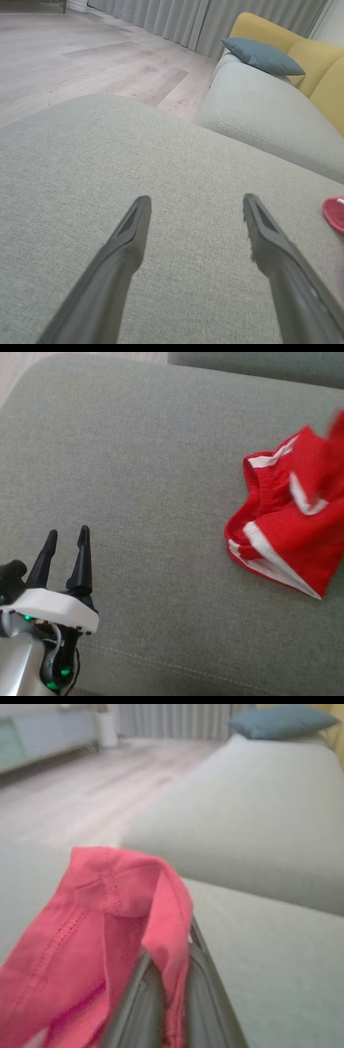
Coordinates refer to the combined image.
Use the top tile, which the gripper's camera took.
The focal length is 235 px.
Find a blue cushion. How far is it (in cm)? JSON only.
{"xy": [262, 57], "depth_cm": 151.2}
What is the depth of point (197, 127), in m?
0.44
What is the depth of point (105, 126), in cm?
33.0
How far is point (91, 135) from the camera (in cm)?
30.2
